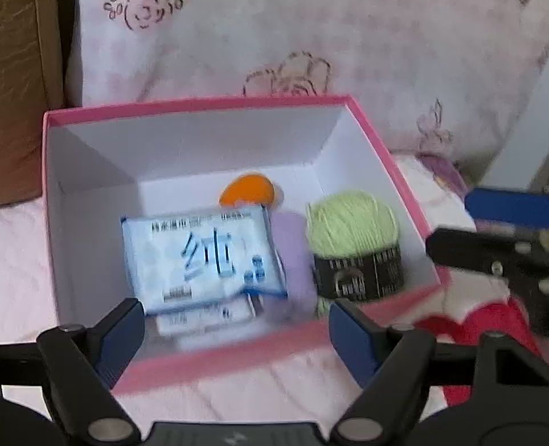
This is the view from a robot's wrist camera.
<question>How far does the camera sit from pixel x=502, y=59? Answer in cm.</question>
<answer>44.5 centimeters</answer>
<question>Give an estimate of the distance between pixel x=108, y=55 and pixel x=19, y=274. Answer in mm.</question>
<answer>199 millimeters</answer>
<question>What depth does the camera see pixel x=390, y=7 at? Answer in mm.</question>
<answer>356 millimeters</answer>
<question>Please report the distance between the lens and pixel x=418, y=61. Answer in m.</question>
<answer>0.415 meters</answer>
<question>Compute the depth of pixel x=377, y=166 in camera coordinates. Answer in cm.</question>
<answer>37.8 centimeters</answer>
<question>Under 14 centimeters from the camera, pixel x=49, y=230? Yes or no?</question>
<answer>no</answer>
